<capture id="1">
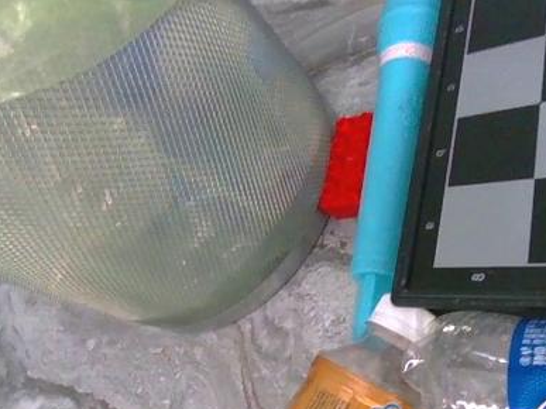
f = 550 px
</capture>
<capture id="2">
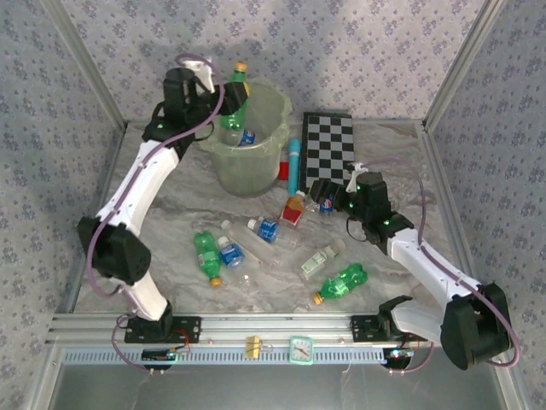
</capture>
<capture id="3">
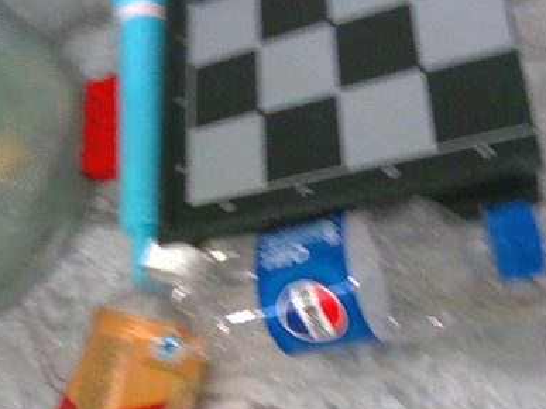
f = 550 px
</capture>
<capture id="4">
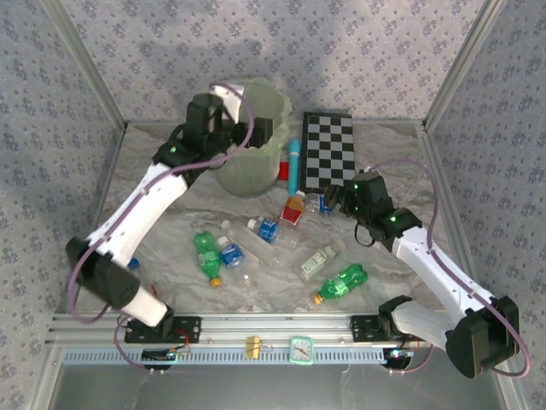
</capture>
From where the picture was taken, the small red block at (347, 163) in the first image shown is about thirteen inches away.
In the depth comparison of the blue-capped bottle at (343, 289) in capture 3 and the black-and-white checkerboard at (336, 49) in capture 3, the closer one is the blue-capped bottle.
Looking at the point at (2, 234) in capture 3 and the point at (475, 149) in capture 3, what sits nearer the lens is the point at (475, 149) in capture 3.
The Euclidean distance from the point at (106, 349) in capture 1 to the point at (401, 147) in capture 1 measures eleven inches.
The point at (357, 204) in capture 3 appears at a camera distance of nine inches.
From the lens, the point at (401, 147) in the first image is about twelve inches away.
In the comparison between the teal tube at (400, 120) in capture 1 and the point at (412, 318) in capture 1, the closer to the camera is the point at (412, 318) in capture 1.
